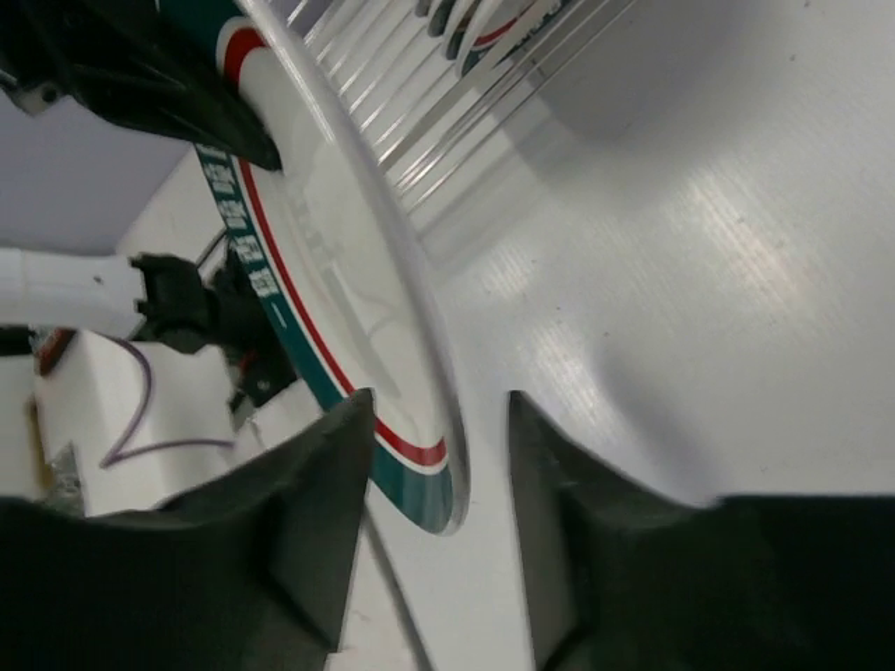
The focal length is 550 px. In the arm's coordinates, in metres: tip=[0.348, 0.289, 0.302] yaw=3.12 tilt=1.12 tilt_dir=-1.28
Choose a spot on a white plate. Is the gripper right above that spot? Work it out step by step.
White plate: at (315, 229)
Going straight down, the gripper lands at: (676, 410)
Offset right in the image ≈ -0.065 m
Offset up in the image ≈ 0.065 m
Image right, in the arm's axes = (cos(yaw), sin(yaw)) = (cos(3.12), sin(3.12)) = (-1.000, 0.022)
Image up, in the arm's axes = (-sin(yaw), cos(yaw)) = (-0.022, -1.000)
Move = offset right · image right + offset up · image up = -0.065 · (-1.000, 0.022) + 0.065 · (-0.022, -1.000) = (0.064, -0.066) m
Goal = tip + move = (0.348, 0.289) + (0.064, -0.066) = (0.412, 0.223) m
Length of the move = √(0.064² + (-0.066)²) = 0.092 m
Lined up (within 0.02 m)? 0.092 ≥ 0.02, so no
